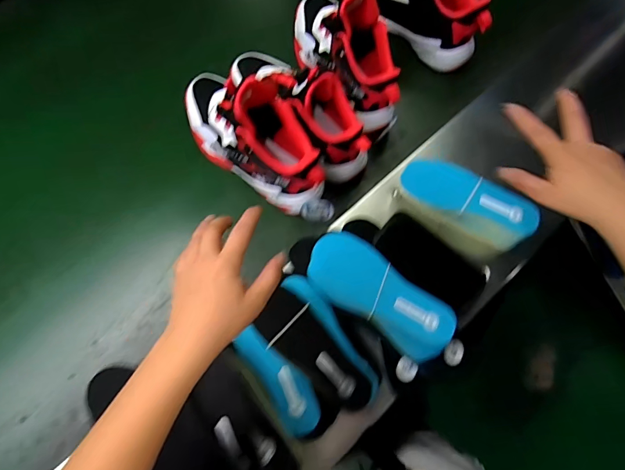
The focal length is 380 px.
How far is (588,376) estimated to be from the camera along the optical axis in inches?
43.86

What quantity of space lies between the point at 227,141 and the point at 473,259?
1.361ft

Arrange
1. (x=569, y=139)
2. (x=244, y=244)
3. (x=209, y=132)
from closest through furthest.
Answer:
(x=244, y=244) < (x=569, y=139) < (x=209, y=132)

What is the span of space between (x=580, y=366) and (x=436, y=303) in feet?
3.121

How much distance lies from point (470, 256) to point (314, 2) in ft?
1.687

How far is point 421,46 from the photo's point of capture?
674 millimetres

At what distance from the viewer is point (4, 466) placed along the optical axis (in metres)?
0.484

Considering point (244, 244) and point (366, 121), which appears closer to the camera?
point (244, 244)

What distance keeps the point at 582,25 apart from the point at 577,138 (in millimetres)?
755

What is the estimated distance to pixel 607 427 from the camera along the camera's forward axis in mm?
1054

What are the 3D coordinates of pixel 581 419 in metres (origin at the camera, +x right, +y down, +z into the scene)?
(0.775, 0.532, 1.099)

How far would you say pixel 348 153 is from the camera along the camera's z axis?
1.816ft

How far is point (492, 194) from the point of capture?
534mm

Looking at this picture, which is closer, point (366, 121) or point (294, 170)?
point (294, 170)

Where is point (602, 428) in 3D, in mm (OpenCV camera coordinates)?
(806, 539, 1061)

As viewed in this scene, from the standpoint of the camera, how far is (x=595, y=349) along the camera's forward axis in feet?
3.645

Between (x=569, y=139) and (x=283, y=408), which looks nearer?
(x=569, y=139)

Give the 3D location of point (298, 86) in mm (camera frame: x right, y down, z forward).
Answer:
(-20, -207, 529)

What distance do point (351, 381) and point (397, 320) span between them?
0.097 metres

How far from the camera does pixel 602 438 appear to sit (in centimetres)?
105.4

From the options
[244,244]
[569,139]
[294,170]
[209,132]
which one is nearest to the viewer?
[244,244]

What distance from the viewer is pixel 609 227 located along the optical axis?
0.337 metres

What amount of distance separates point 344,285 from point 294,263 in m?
0.085
